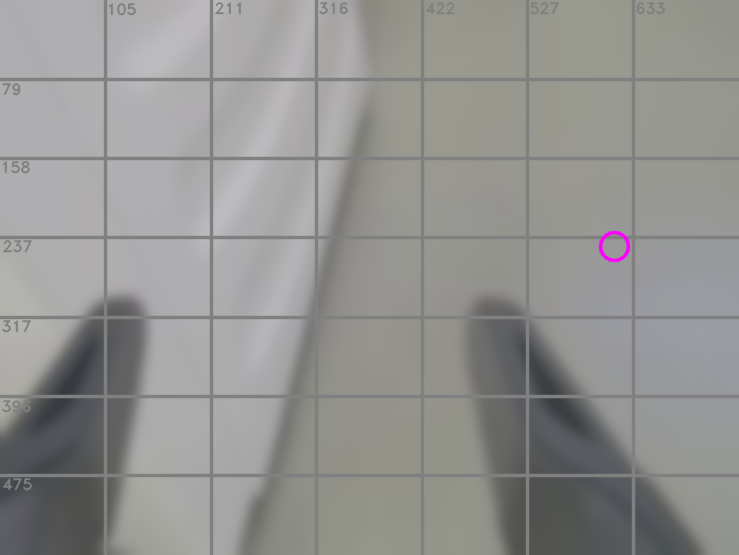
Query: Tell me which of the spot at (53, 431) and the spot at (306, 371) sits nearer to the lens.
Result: The spot at (53, 431) is closest.
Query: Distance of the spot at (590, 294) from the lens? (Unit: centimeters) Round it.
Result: About 52 cm from the camera.
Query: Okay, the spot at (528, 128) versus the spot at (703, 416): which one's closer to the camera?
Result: It's the spot at (703, 416).
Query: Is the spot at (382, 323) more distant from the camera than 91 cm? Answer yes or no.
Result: no
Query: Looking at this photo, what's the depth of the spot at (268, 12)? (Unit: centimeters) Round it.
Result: About 43 cm.
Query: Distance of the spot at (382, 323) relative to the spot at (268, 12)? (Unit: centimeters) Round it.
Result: Around 21 cm, point to point.
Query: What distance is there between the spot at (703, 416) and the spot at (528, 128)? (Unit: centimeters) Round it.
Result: They're about 26 cm apart.
